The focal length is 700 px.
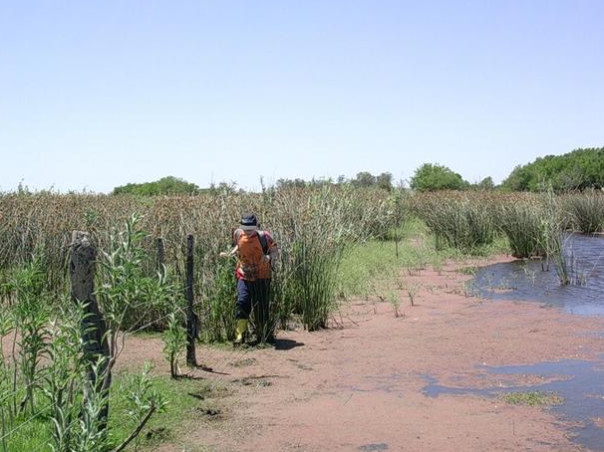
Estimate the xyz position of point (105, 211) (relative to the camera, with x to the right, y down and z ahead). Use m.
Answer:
(-3.44, -0.25, 12.30)

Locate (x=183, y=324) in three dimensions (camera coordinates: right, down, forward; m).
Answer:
(-1.53, 1.28, 9.13)

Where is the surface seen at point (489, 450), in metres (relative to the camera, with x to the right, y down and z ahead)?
(1.56, 1.86, 5.84)

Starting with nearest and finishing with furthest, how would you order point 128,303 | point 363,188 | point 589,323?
point 128,303 < point 589,323 < point 363,188

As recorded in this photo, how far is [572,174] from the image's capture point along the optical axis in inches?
1769

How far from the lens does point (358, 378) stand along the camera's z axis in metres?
8.17

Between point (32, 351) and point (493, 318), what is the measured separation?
8.43 m

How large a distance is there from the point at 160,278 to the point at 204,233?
5547mm

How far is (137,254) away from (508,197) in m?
19.9

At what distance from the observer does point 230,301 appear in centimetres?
990

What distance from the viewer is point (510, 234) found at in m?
20.4

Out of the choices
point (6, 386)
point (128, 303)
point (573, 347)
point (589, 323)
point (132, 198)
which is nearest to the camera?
point (128, 303)

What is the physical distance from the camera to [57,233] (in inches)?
476

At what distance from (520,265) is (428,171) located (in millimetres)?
39389

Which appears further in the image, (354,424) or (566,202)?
(566,202)

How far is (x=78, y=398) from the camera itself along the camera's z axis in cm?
592

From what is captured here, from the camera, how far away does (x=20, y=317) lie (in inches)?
206

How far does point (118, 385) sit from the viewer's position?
7168 mm

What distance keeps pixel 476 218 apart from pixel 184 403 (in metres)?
16.4

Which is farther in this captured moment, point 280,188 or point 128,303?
point 280,188

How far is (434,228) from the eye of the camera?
22.6m

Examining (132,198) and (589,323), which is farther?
(132,198)

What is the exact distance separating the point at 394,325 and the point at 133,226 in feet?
23.7
